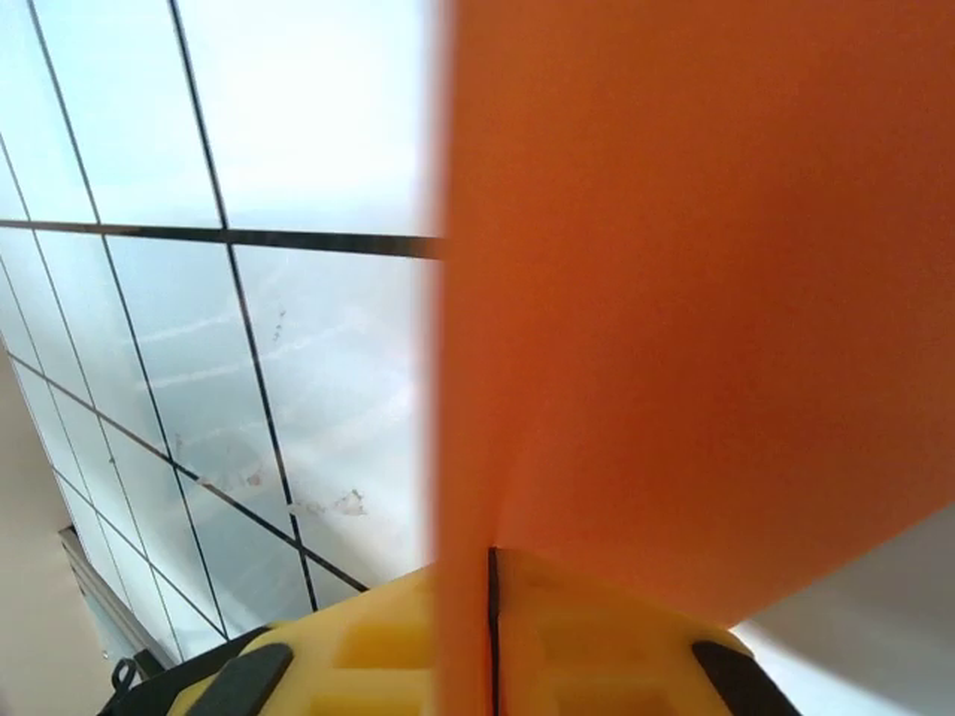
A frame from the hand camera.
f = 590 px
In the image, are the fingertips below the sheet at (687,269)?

Yes

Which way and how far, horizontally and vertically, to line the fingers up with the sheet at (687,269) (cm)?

Right by 2.5 cm / up by 4.9 cm

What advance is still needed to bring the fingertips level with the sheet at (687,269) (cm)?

0.7 cm

